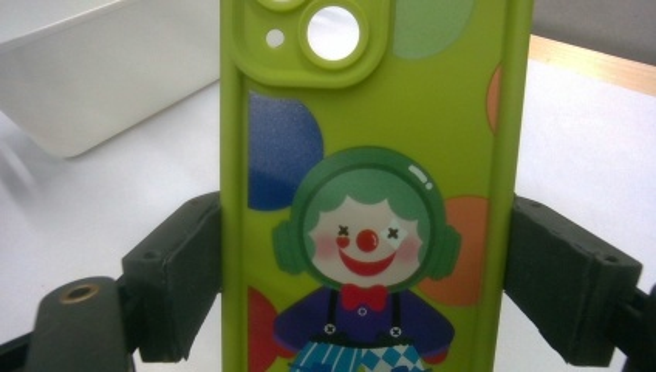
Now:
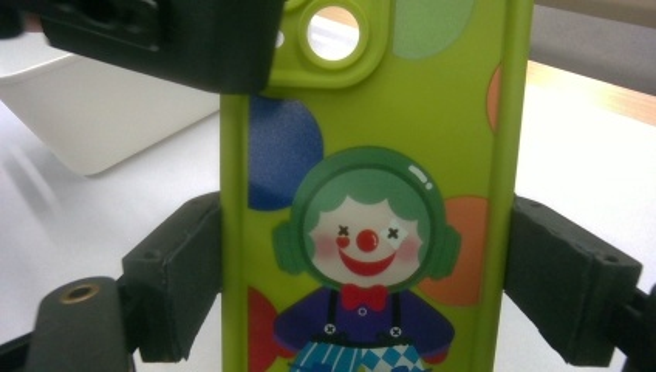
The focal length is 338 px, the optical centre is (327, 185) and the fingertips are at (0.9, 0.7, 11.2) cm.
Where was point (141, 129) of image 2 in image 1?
[124, 109]
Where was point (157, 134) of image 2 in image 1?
[142, 113]
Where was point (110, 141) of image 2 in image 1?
[92, 122]
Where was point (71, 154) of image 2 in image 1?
[49, 136]
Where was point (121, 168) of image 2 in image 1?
[104, 148]
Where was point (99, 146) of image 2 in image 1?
[80, 127]
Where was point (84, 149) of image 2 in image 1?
[63, 131]
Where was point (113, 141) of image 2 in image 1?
[93, 123]
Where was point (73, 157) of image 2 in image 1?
[51, 139]
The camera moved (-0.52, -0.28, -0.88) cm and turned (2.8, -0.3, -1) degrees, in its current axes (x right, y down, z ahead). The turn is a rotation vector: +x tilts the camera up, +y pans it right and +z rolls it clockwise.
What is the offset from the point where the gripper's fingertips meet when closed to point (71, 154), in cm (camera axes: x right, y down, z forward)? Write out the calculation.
Match in image 1: (49, 136)
Lens distortion: small
Corrected for the turn = (49, 136) rotated by (-2.8, 0.3, 1) degrees = (54, 148)
Shift in x = 54 − 71 = -17 px
Pixels from centre = 54 − 327 = -273 px
Depth = (focal length × move right − pixels from centre × move ahead) ÷ shift = (338 × (-0.52) − (-273) × (-0.88)) ÷ (-17) = (-175.76 − 240.24) ÷ (-17) = -416 ÷ (-17) = 24.5 cm
Right of the camera ≈ -18.8 cm
Down from the camera ≈ -2.3 cm
Offset = (right, down, depth) − fingertips = (-18.8, -2.3, 24.5) − (0.9, 0.7, 11.2) = (-19.7, -3.0, 13.3) cm
Between the fingers? no
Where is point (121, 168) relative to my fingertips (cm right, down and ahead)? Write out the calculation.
Match in image 1: (104, 148)
Lens distortion: small
Corrected for the turn = (104, 148) rotated by (-2.8, 0.3, 1) degrees = (108, 161)
Shift in x = 108 − 121 = -13 px
Pixels from centre = 108 − 327 = -219 px
Depth = (focal length × move right − pixels from centre × move ahead) ÷ shift = (338 × (-0.52) − (-219) × (-0.88)) ÷ (-13) = (-175.76 − 192.72) ÷ (-13) = -368.48 ÷ (-13) = 28.3 cm
Right of the camera ≈ -17.4 cm
Down from the camera ≈ -1.5 cm
Offset = (right, down, depth) − fingertips = (-17.4, -1.5, 28.3) − (0.9, 0.7, 11.2) = (-18.3, -2.2, 17.1) cm
Between the fingers? no
